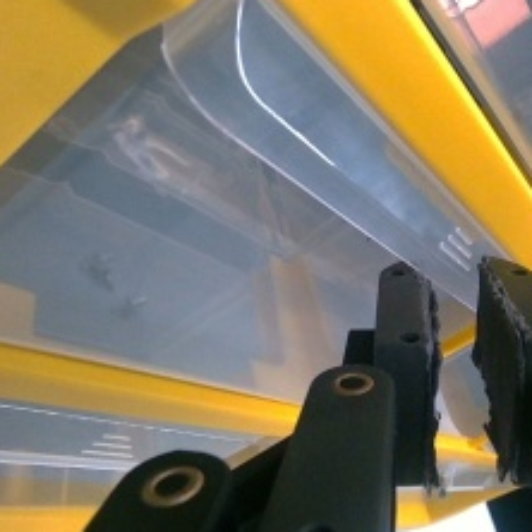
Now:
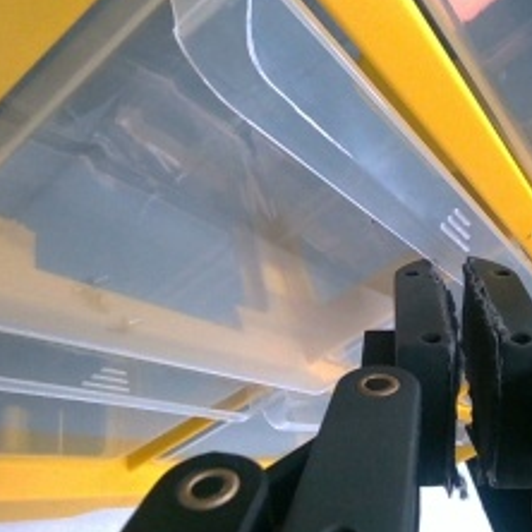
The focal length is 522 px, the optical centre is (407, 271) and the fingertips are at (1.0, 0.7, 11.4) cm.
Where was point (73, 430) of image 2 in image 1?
[78, 479]
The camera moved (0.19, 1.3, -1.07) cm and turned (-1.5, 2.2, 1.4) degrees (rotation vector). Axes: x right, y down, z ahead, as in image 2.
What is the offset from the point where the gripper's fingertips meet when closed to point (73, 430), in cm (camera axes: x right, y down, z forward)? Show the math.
Same point in image 1: (78, 479)
Lens distortion: small
With the camera's turn undone = (78, 479) rotated by (1.5, -2.2, -1.4) degrees = (58, 477)
Shift in y = 477 - 430 = 47 px
Pixels from centre = 477 - 271 = 206 px
Depth = (focal length * move down - pixels from centre * move ahead) / shift = (522 * 1.3 - 206 * (-1.07)) / 47 = (678.6 - (-220.42)) / 47 = 899.02 / 47 = 19.1 cm
Right of the camera ≈ -12.4 cm
Down from the camera ≈ 5.9 cm
From the fingertips = (right, down, depth) - fingertips = (-12.4, 5.9, 19.1) - (1.0, 0.7, 11.4) = (-13.4, 5.2, 7.7) cm
Would the fingertips close on that exact spot? no
